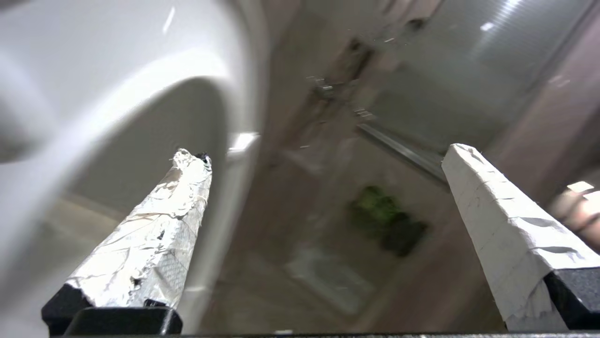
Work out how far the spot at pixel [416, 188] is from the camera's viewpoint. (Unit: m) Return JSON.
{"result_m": 1.49}
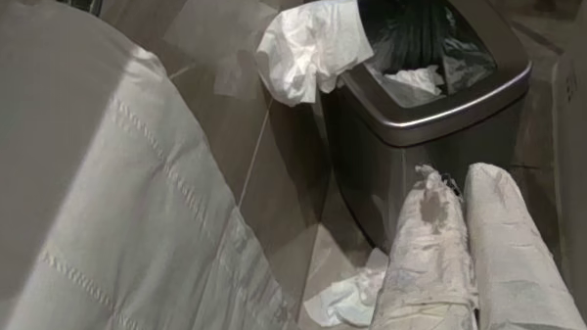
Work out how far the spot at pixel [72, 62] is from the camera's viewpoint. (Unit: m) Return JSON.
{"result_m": 0.20}
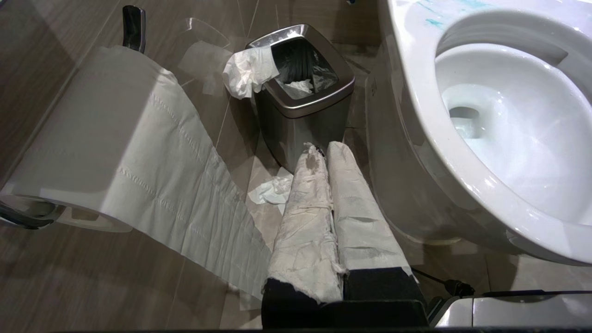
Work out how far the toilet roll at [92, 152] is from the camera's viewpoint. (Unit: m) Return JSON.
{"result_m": 0.15}
